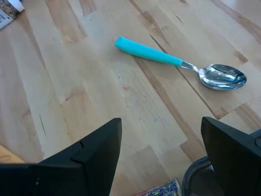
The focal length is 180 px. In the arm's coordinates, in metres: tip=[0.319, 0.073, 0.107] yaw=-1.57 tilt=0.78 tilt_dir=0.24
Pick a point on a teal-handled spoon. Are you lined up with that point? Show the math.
Teal-handled spoon: at (179, 61)
Going straight down, the gripper lands at: (179, 148)
Gap right in the picture ≈ 0.009 m
Gap up in the picture ≈ 0.114 m
Picture right, in the arm's axes = (cos(yaw), sin(yaw)) = (cos(-1.57), sin(-1.57)) = (0.001, -1.000)
Picture up, in the arm's axes = (-sin(yaw), cos(yaw)) = (1.000, 0.001)
Move = gap right × picture right + gap up × picture up = 0.009 × (0.001, -1.000) + 0.114 × (1.000, 0.001) = (0.114, -0.009) m
Target = tip + move = (0.319, 0.073) + (0.114, -0.009) = (0.433, 0.064) m
Distance to move = √(0.114² + (-0.009)²) = 0.114 m
Lined up (within 0.02 m)? 0.114 ≥ 0.02, so no
